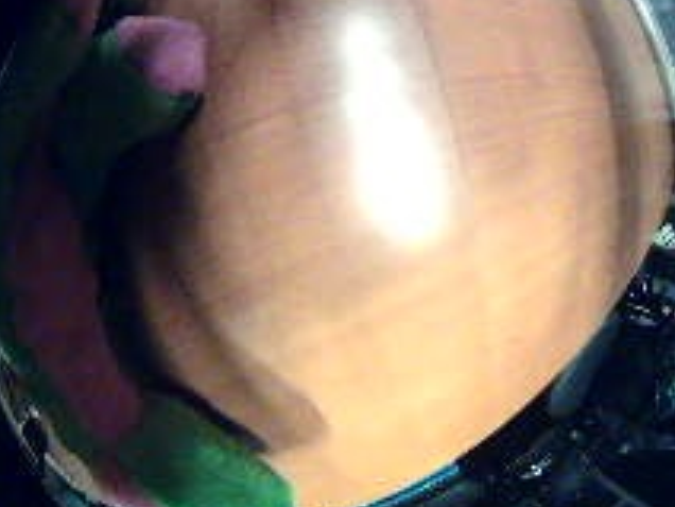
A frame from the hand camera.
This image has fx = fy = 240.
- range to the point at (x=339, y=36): 6 centimetres
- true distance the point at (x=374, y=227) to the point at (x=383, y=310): 3 centimetres
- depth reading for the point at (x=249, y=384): 9 centimetres
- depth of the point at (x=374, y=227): 8 centimetres
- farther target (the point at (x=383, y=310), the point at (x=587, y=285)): The point at (x=587, y=285)
